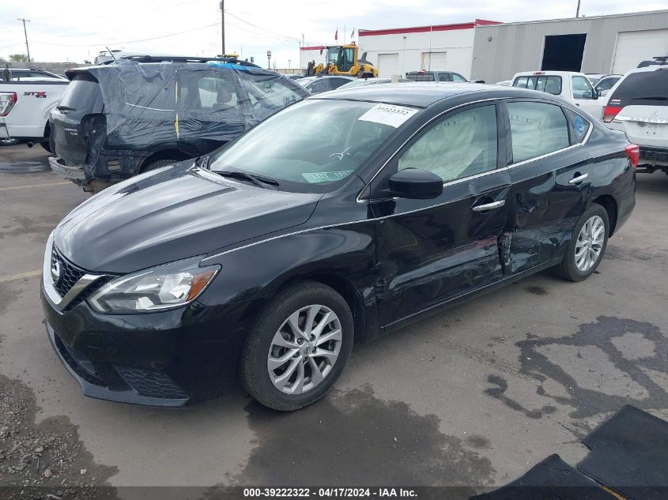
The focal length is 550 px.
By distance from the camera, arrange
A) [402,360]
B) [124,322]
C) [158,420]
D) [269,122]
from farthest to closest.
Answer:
[269,122], [402,360], [158,420], [124,322]

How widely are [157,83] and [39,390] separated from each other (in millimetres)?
4247

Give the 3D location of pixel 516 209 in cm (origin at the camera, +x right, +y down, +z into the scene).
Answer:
(130, -29, 387)

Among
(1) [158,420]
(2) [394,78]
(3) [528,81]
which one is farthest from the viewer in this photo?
(3) [528,81]

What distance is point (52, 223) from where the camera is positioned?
256 inches

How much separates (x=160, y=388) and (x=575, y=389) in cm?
237

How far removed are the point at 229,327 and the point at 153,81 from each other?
473 cm

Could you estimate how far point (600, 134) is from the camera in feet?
15.5

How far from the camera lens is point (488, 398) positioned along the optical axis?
316cm

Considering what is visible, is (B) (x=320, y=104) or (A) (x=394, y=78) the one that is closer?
(B) (x=320, y=104)

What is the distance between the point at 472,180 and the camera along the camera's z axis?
11.8 feet

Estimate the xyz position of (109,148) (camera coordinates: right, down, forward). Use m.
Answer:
(-2.45, -1.10, 5.95)

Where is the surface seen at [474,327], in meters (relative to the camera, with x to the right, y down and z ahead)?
(1.04, 0.57, 4.04)

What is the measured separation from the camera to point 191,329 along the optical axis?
250 cm

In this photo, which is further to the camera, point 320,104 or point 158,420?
point 320,104

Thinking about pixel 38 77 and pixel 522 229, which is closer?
pixel 522 229

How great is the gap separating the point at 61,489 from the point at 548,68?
35823 mm

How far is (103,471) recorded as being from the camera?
2559 mm

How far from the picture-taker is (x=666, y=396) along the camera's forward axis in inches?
125

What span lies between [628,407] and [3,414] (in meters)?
3.44

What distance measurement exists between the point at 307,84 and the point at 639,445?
14.2 metres

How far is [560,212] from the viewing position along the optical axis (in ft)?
14.0

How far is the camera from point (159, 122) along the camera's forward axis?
6172mm
